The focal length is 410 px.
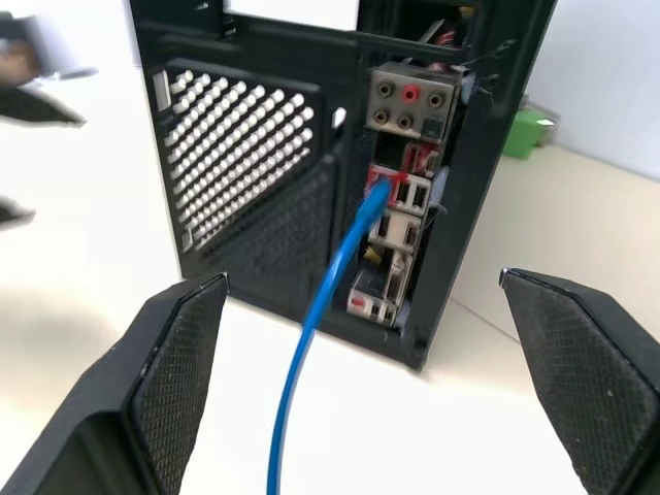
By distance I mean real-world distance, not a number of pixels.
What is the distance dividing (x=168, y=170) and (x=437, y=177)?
15.8 cm

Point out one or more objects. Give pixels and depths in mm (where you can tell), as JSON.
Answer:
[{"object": "thin bright blue ethernet cable", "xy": [327, 299]}, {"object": "small squarish port", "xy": [381, 184], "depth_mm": 202}]

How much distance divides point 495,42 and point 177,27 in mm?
142

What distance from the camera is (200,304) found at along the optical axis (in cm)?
8.3

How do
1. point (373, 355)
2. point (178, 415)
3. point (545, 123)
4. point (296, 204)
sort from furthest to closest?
1. point (545, 123)
2. point (373, 355)
3. point (296, 204)
4. point (178, 415)

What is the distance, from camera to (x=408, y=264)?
0.223 metres

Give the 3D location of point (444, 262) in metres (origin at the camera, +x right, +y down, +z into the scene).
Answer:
(0.061, 0.008, 0.213)

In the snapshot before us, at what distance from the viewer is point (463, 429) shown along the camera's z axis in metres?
0.236

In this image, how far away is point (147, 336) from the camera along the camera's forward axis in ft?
0.220

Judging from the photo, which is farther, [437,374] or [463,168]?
[437,374]

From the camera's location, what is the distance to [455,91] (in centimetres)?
16.6

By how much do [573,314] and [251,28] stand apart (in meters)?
0.169

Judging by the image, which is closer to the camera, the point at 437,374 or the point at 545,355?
the point at 545,355

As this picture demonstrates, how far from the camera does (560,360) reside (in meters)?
0.079

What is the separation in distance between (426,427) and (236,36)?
22.9 centimetres

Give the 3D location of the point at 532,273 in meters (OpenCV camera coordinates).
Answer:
(0.048, 0.006, 0.094)

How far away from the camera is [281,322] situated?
0.970ft

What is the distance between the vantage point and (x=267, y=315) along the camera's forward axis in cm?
30.0
